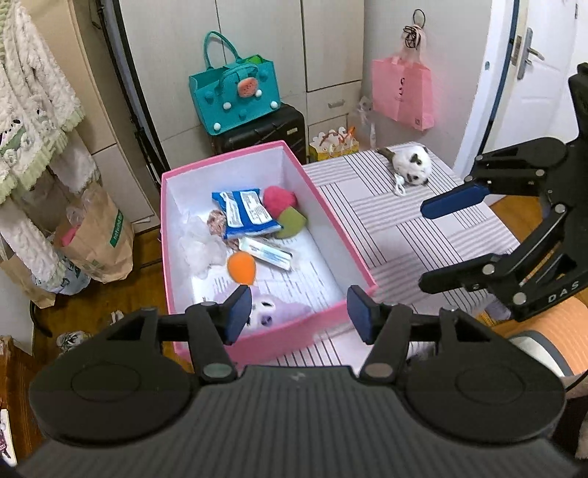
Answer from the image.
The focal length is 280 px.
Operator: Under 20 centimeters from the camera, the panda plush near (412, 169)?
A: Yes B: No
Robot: B
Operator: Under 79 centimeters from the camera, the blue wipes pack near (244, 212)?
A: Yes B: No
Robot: A
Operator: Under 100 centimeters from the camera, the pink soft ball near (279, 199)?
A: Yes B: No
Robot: A
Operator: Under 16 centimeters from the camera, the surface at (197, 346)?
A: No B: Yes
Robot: B
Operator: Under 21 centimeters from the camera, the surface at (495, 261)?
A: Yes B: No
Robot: A
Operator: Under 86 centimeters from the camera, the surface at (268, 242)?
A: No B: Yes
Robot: B
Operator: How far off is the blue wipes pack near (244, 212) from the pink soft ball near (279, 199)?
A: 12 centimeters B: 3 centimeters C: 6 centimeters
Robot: C
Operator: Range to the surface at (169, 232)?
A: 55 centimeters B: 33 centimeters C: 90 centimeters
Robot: B
